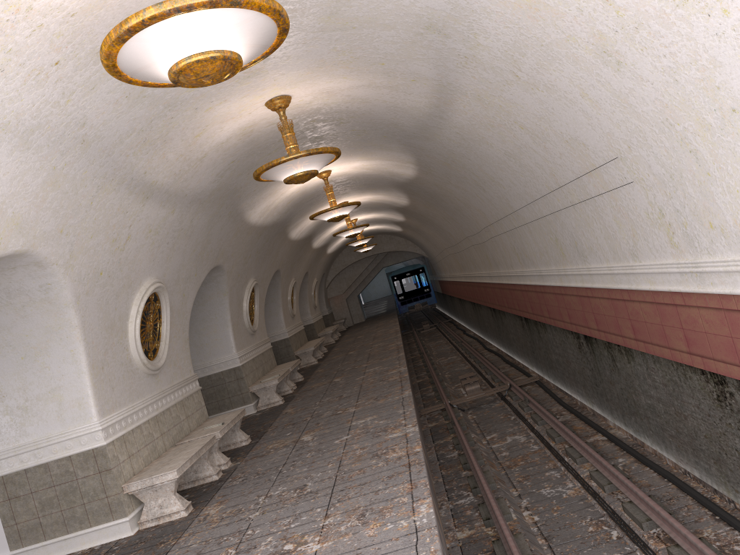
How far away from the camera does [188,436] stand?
8752 mm

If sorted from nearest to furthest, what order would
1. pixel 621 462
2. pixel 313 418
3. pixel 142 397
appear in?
pixel 621 462
pixel 142 397
pixel 313 418

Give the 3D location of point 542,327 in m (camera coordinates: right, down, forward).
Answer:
(3.09, 0.89, 11.50)

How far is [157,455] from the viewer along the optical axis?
7.77 meters

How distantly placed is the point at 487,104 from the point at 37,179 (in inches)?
165

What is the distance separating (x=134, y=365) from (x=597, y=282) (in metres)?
5.57

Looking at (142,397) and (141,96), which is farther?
(142,397)

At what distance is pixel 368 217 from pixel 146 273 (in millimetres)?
14530

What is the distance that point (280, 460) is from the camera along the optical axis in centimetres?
793

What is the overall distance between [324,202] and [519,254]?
607cm

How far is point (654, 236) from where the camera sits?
212 inches

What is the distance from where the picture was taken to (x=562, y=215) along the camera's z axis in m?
7.57

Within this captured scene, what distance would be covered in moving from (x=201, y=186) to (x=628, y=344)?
5.49 meters

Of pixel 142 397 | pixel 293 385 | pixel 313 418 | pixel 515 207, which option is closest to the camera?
pixel 142 397

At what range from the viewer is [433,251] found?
86.7ft

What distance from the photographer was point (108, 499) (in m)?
6.65

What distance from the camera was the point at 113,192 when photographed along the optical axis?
20.5ft

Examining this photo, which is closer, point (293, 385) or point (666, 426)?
point (666, 426)

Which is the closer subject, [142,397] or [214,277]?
[142,397]

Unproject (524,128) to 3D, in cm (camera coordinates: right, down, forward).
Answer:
(156, -151, 647)

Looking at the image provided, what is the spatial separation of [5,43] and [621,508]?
6330 mm

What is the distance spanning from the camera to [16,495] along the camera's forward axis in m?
6.68

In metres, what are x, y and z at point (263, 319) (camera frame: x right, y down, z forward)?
(-2.62, 1.04, 15.77)
